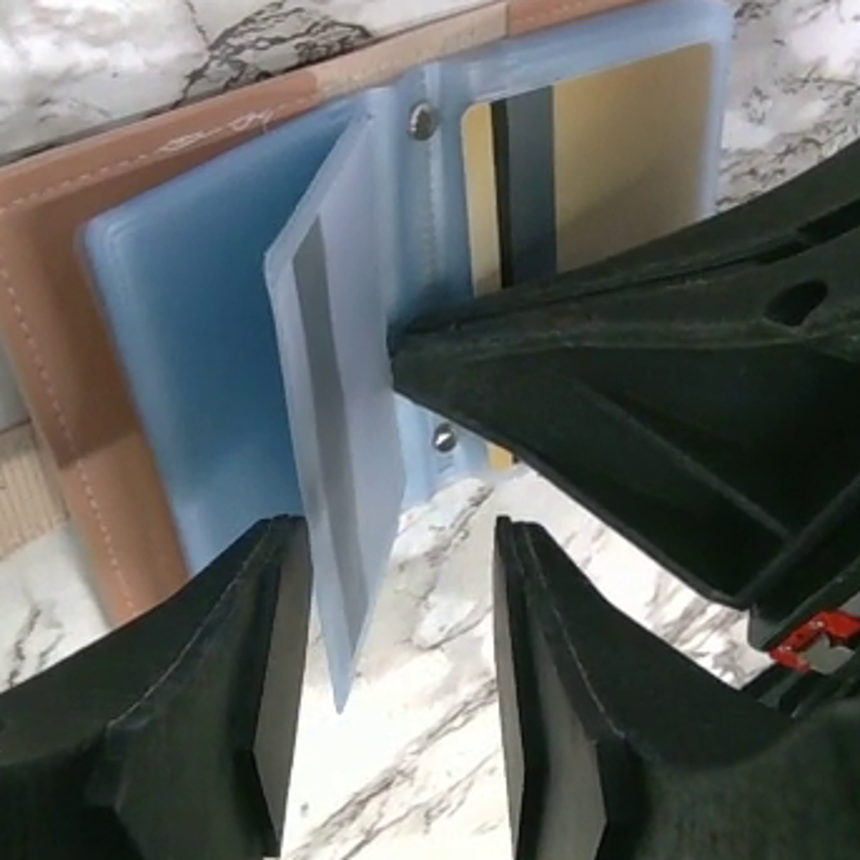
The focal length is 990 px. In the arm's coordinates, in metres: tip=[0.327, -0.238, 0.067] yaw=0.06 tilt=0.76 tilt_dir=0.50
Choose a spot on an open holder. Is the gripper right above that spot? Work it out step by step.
Open holder: pixel (36, 282)
Going straight down, the gripper lands at: (339, 494)
Error right in the picture ≈ -0.031 m
Error up in the picture ≈ 0.037 m
Picture right, in the arm's axes = (cos(yaw), sin(yaw)) = (cos(0.06), sin(0.06)) = (0.998, 0.060)
Picture up, in the arm's axes = (-sin(yaw), cos(yaw)) = (-0.060, 0.998)
Move = error right * picture right + error up * picture up = -0.031 * (0.998, 0.060) + 0.037 * (-0.060, 0.998) = (-0.033, 0.035) m
New position = tip + move = (0.327, -0.238) + (-0.033, 0.035) = (0.294, -0.203) m
Length of the move = sqrt((-0.033)^2 + 0.035^2) = 0.048 m
Lined up (within 0.02 m)? 0.048 >= 0.02, so no
